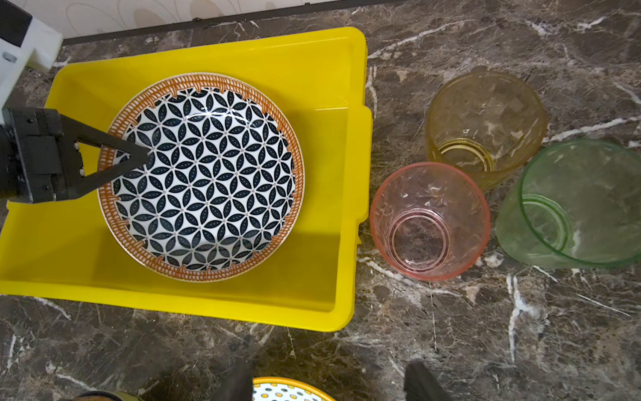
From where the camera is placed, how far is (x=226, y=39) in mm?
445

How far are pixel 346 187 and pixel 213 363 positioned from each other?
0.778ft

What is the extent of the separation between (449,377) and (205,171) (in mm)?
306

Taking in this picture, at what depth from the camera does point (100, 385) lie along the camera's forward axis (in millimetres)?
332

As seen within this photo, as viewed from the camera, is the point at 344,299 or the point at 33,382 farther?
the point at 33,382

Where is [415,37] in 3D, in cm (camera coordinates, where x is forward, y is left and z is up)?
(36.4, -11.8, 18.8)

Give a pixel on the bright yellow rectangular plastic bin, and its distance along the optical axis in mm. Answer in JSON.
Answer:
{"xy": [168, 301], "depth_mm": 231}

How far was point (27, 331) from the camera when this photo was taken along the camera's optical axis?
14.97 inches

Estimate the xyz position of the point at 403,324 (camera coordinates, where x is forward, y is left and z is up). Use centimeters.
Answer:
(27.1, -8.1, -11.3)

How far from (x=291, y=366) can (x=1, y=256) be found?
0.306 m

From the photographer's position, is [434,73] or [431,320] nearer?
[431,320]

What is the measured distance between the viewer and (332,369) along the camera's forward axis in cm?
27.5

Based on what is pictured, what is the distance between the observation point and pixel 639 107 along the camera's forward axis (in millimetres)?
276

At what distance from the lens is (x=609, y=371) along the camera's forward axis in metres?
0.222

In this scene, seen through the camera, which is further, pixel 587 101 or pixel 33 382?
pixel 33 382

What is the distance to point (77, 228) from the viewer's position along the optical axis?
36.0 centimetres

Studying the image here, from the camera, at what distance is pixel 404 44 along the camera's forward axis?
36.5 cm

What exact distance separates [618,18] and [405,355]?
401mm
